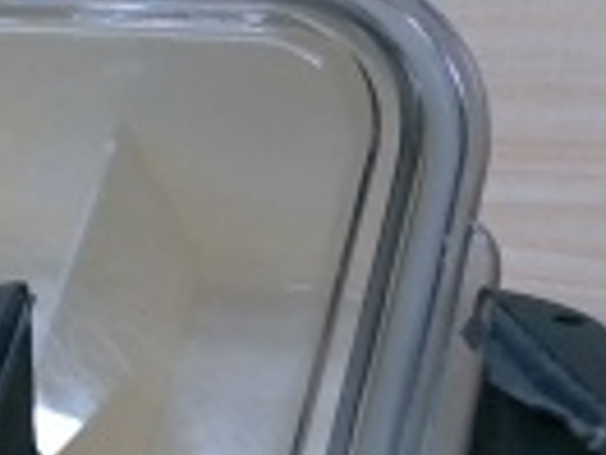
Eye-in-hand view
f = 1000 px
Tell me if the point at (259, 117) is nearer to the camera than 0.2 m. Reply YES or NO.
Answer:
YES.
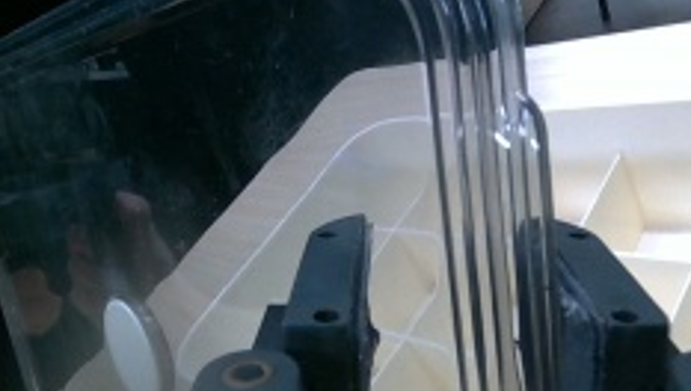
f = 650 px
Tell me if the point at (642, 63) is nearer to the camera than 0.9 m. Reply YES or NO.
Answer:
YES.
